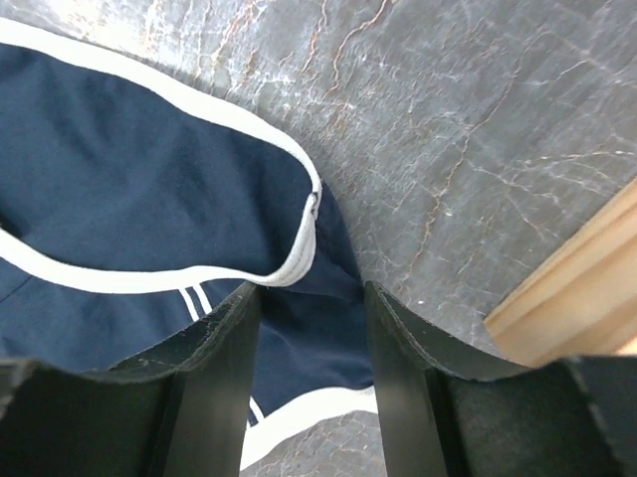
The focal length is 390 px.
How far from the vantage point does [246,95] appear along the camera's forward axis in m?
0.130

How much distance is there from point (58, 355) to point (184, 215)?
87 mm

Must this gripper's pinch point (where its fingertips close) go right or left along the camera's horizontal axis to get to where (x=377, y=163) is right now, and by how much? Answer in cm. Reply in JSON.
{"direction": "right", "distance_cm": 2.4}

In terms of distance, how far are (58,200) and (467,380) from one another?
0.149 meters

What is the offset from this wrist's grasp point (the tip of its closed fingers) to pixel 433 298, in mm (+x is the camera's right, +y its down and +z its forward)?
(50, 4, 12)

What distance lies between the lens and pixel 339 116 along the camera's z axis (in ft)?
0.435

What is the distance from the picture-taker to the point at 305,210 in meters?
0.141

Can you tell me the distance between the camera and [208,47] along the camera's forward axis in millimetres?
124

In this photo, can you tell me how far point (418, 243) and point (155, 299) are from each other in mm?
108

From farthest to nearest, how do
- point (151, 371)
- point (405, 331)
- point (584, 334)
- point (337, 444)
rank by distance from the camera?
point (337, 444) > point (584, 334) > point (405, 331) > point (151, 371)

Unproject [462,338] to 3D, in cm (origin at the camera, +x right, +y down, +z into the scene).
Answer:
(6.3, 4.3, 16.9)

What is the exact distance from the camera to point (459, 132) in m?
0.135

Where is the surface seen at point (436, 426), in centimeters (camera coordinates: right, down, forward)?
(2.0, 3.1, 6.4)

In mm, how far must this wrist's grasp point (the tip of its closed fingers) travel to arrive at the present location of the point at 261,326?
27

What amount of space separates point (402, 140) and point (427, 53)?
0.094 ft

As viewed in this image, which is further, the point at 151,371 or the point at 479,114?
the point at 479,114

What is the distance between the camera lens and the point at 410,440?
3.21 inches

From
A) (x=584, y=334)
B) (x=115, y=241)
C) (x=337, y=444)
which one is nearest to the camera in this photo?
(x=584, y=334)

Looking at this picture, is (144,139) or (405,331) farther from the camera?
(144,139)

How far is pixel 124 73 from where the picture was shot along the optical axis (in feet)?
0.412

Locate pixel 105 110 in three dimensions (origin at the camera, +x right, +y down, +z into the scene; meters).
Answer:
(-0.071, -0.043, 0.130)

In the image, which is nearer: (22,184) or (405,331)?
(405,331)

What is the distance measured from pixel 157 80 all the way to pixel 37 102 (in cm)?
4.2

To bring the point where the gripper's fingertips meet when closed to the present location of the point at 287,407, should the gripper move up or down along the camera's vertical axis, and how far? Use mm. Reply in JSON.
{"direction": "down", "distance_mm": 56}

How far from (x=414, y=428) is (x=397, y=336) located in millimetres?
22

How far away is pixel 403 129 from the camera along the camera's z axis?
0.134 m

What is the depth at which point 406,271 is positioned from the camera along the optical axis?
0.511ft
